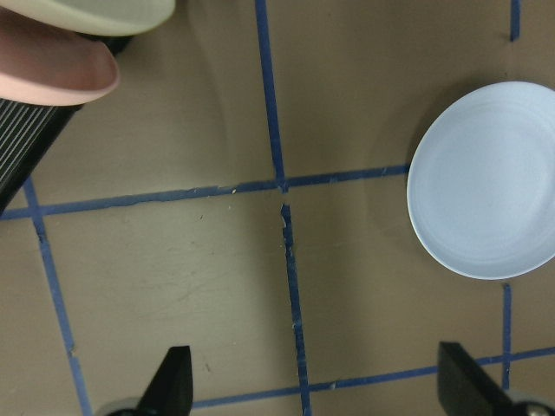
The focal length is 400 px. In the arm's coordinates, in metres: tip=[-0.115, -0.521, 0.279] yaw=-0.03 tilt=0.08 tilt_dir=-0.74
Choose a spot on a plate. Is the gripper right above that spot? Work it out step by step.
Plate: at (480, 186)
Where the gripper would land: (279, 225)
Offset right in the image ≈ 0.212 m
Offset up in the image ≈ 0.032 m
Image right, in the arm's axes = (cos(yaw), sin(yaw)) = (cos(-0.03), sin(-0.03)) = (1.000, -0.030)
Image up, in the arm's axes = (-sin(yaw), cos(yaw)) = (0.030, 1.000)
Move = offset right * image right + offset up * image up = 0.212 * (1.000, -0.030) + 0.032 * (0.030, 1.000) = (0.213, 0.026) m
Target = tip + move = (-0.115, -0.521) + (0.213, 0.026) = (0.098, -0.495) m
Distance to move = sqrt(0.213^2 + 0.026^2) = 0.215 m
Lined up (within 0.02 m)? 0.215 >= 0.02, so no
